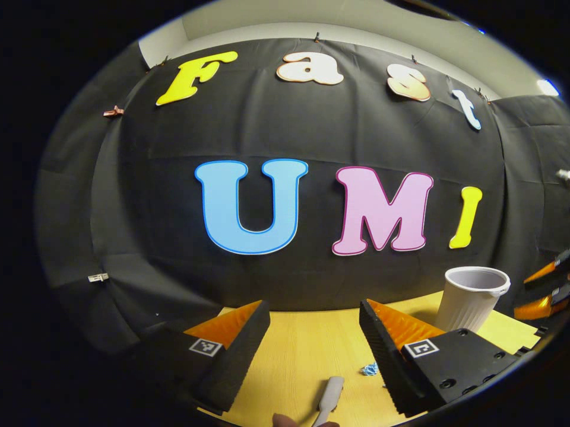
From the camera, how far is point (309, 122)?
Around 58.7 centimeters.

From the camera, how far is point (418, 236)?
Around 59.6 centimeters.

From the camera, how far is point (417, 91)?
Around 56.7 centimeters.

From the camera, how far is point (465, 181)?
Around 57.0 centimeters.

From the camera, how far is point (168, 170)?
Around 60.0 centimeters.

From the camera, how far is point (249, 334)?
Around 9.7 centimeters.

